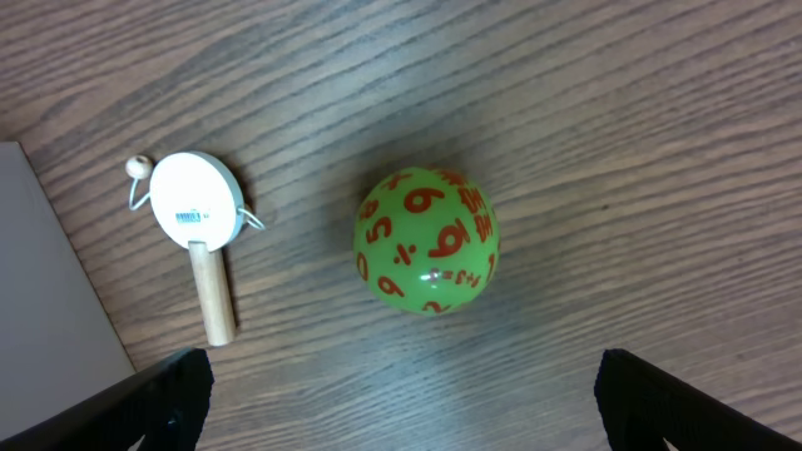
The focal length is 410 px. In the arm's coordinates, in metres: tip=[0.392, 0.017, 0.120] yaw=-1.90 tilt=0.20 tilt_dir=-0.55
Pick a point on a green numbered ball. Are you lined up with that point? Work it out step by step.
Green numbered ball: pixel (427, 226)
Spot straight below the gripper: (390, 275)
Offset right in the image ≈ 0.014 m
Offset up in the image ≈ 0.020 m
Image right, in the arm's axes = (cos(yaw), sin(yaw)) = (cos(-1.90), sin(-1.90)) = (-0.323, -0.946)
Image up, in the arm's axes = (-sin(yaw), cos(yaw)) = (0.946, -0.323)
Move = offset right × image right + offset up × image up = 0.014 × (-0.323, -0.946) + 0.020 × (0.946, -0.323) = (0.014, -0.020) m
Goal = tip + move = (0.392, 0.017) + (0.014, -0.020) = (0.406, -0.003) m
Distance to move = √(0.014² + (-0.020)²) = 0.024 m
Lined up (within 0.02 m)? 0.024 ≥ 0.02, so no
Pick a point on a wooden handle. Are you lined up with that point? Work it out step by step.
Wooden handle: pixel (207, 261)
Spot straight below the gripper: (390, 275)
Offset right in the image ≈ -0.093 m
Offset up in the image ≈ -0.010 m (as if seen from straight overhead; perspective puts the point's pixel above the landing spot)
Image right, in the arm's axes = (cos(yaw), sin(yaw)) = (cos(-1.90), sin(-1.90)) = (-0.323, -0.946)
Image up, in the arm's axes = (-sin(yaw), cos(yaw)) = (0.946, -0.323)
Move = offset right × image right + offset up × image up = -0.093 × (-0.323, -0.946) + (-0.010) × (0.946, -0.323) = (0.021, 0.091) m
Goal = tip + move = (0.392, 0.017) + (0.021, 0.091) = (0.413, 0.108) m
Distance to move = √(0.021² + 0.091²) = 0.093 m
Lined up (within 0.02 m)? 0.093 ≥ 0.02, so no
